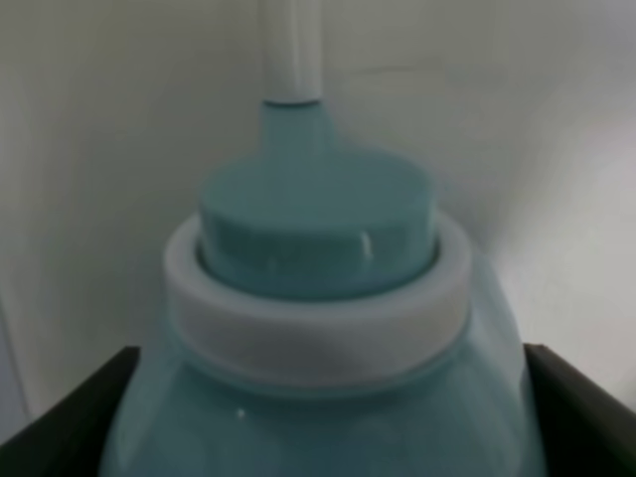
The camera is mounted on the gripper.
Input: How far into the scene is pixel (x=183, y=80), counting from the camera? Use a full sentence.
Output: From where the picture was taken, pixel (x=183, y=80) is about 13.5 centimetres away.
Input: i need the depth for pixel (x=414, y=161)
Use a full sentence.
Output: Relative to the camera, pixel (x=414, y=161) sits at a depth of 13.6 centimetres.
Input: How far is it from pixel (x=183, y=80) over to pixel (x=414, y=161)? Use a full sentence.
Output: The real-world distance between pixel (x=183, y=80) and pixel (x=414, y=161) is approximately 5.5 centimetres.
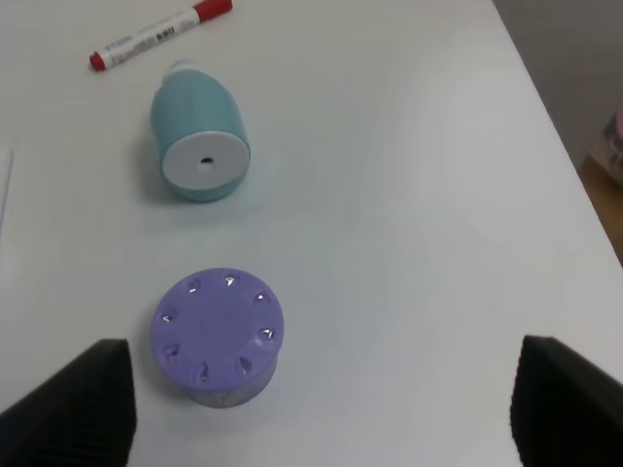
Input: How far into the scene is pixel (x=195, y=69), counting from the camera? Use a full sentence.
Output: From where the picture was taken, pixel (x=195, y=69) is about 42.0 centimetres away.
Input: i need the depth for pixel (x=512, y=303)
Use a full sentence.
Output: Relative to the camera, pixel (x=512, y=303) sits at a depth of 40.8 centimetres.
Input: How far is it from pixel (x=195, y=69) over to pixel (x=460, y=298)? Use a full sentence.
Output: The real-world distance between pixel (x=195, y=69) and pixel (x=460, y=298) is approximately 24.8 centimetres.
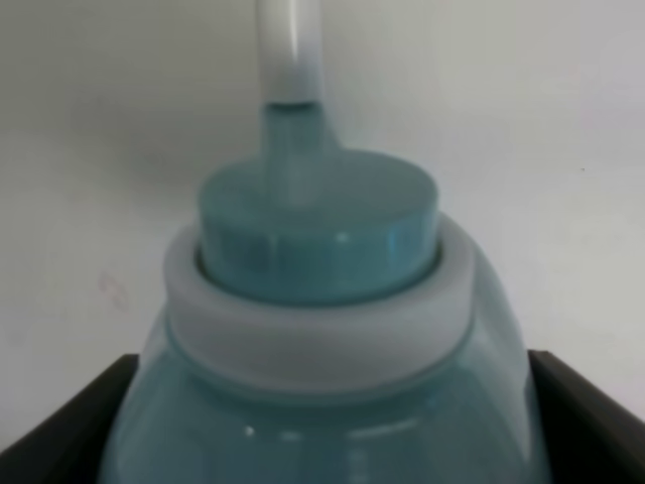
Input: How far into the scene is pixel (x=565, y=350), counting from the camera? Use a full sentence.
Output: From where the picture was taken, pixel (x=565, y=350) is about 23.2 centimetres away.
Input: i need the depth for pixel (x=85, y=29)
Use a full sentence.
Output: Relative to the camera, pixel (x=85, y=29) sits at a depth of 20.9 centimetres.
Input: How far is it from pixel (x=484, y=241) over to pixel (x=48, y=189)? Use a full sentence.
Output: The real-world distance between pixel (x=484, y=241) and pixel (x=48, y=189) is approximately 16.1 centimetres.
